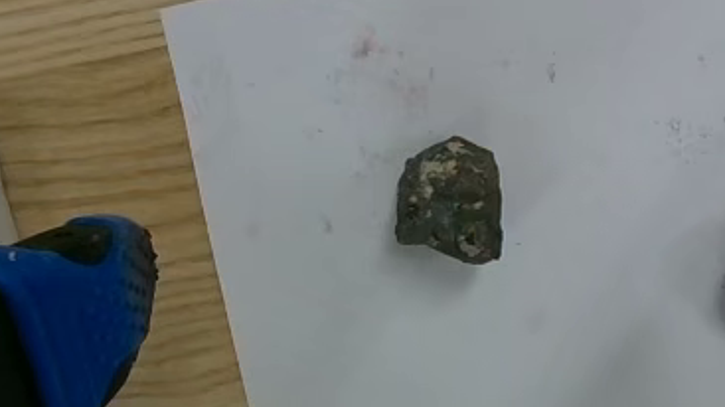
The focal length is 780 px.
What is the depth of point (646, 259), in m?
0.174
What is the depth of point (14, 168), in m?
0.172
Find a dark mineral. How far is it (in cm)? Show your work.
Pixel: (447, 190)
Edges: (448, 254), (454, 138)
Size in pixels = sqrt((454 - 448)^2 + (254 - 138)^2) = 116 px
Physical size ≈ 2.4 cm
Distance = focal length * physical size / size in pixels = 780 * 2.4 / 116 = 16.1 cm
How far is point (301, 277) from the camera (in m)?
0.175
